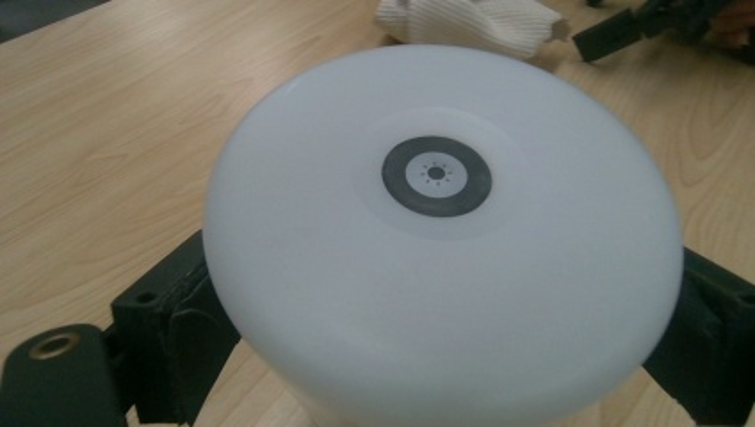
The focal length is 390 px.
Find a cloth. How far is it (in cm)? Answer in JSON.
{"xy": [504, 27], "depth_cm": 25.6}
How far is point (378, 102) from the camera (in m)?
0.07
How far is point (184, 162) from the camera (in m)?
0.23
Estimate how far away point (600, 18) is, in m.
0.34
